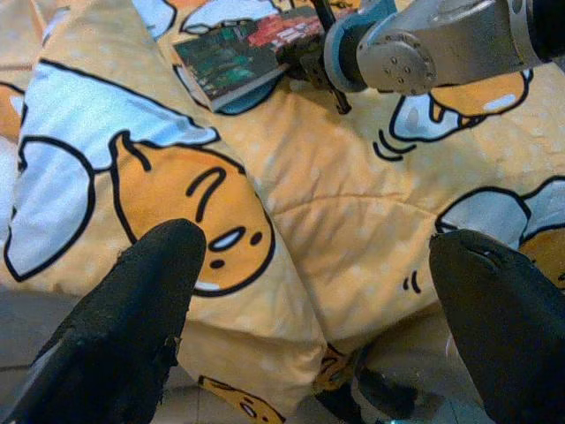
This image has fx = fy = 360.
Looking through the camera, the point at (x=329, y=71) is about 311 mm away.
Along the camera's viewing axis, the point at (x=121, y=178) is 290 mm out.
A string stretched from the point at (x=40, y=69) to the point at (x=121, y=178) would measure 136 mm.
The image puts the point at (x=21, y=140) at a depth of 305 mm.
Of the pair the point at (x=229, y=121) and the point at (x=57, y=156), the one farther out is the point at (x=229, y=121).
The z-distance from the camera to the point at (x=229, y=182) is 303 mm.
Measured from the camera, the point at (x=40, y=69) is 318 mm away.
